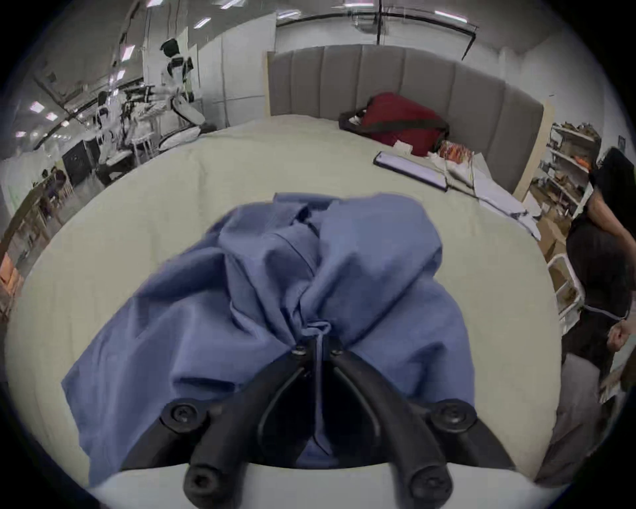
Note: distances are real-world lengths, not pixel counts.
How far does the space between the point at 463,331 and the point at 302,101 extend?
91.0 cm

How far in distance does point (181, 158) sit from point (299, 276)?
52.8 centimetres

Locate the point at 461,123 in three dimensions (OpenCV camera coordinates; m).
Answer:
(0.439, -0.403, 0.370)

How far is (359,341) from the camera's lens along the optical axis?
132 millimetres

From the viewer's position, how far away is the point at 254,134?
19.52 inches

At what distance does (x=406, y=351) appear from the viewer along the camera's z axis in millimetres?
120

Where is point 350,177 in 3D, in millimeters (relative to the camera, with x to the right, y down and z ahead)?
(52, -124, 284)

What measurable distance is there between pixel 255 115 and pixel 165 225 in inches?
106.51

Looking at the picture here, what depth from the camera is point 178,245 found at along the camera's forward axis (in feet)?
0.56

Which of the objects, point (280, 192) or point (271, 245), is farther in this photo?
point (280, 192)

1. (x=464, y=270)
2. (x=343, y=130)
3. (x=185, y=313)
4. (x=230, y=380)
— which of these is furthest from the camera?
(x=343, y=130)

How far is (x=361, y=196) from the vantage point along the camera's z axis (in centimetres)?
24.7

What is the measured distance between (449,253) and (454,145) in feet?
1.36

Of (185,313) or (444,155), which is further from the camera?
(444,155)

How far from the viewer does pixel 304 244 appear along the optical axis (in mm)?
159

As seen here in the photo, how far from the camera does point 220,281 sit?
153 millimetres

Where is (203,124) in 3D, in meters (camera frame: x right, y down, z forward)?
(-1.274, -1.448, 1.507)

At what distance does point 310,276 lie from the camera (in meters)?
0.15

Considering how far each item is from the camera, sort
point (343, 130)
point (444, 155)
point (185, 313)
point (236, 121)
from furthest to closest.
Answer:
point (236, 121) → point (343, 130) → point (444, 155) → point (185, 313)

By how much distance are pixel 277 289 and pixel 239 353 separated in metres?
0.06

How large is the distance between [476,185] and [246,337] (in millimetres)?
513

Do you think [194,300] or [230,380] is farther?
[194,300]

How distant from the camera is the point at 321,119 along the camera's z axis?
2.076 ft
